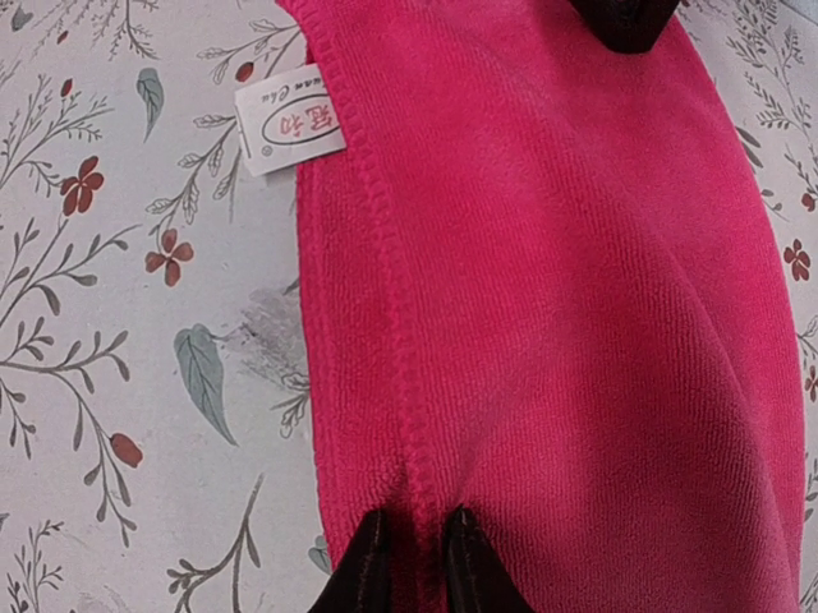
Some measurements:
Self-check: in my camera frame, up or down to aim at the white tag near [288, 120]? up
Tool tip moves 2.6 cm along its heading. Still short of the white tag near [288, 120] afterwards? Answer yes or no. yes
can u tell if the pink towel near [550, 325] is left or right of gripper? right
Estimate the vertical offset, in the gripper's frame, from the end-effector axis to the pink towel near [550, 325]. up 4.1 cm
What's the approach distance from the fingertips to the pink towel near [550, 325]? approximately 2.3 cm
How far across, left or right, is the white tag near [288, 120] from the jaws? left 3.5 cm
